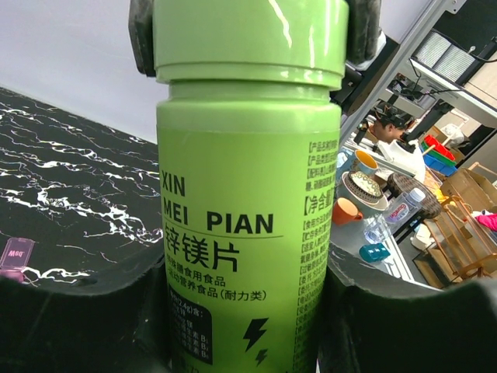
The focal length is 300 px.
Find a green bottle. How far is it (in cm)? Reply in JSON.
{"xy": [251, 67], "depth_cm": 6.2}
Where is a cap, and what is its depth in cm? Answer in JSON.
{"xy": [416, 193], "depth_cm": 72.0}
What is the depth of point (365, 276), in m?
0.081
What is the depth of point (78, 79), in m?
0.694
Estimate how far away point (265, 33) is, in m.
0.061
